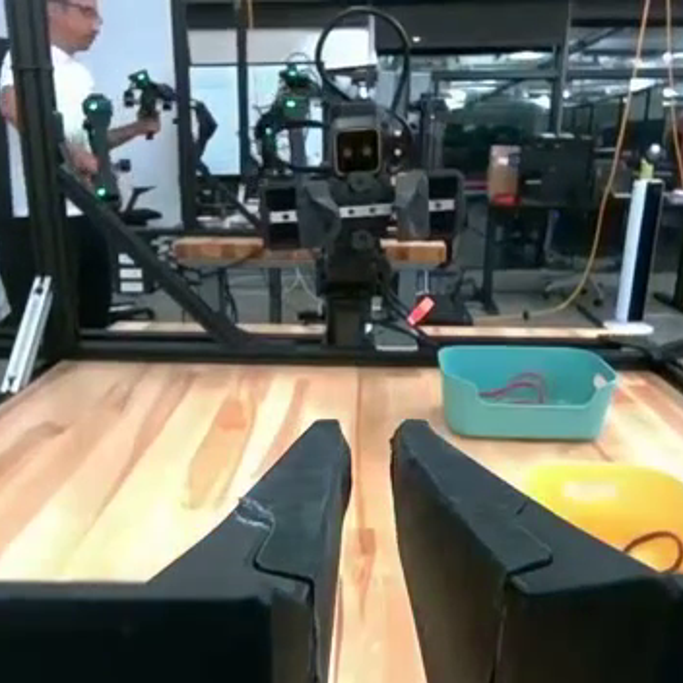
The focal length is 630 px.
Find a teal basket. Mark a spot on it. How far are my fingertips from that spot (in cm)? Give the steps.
Where the fingertips would meet: at (378, 451), depth ~ 10.9 cm
Teal basket: at (486, 423), depth ~ 56.4 cm
Ahead = object depth - fingertip depth = 56.4 - 10.9 = 45.5 cm
Right of the fingertips ~ 14.0 cm
Down from the fingertips ~ 5.3 cm
Total distance = sqrt(ahead**2 + right**2 + down**2) = sqrt(45.5**2 + 14.0**2 + 5.3**2) = 47.9 cm
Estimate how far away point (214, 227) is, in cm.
194.9
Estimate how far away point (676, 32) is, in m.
3.80
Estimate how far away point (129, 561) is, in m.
0.40
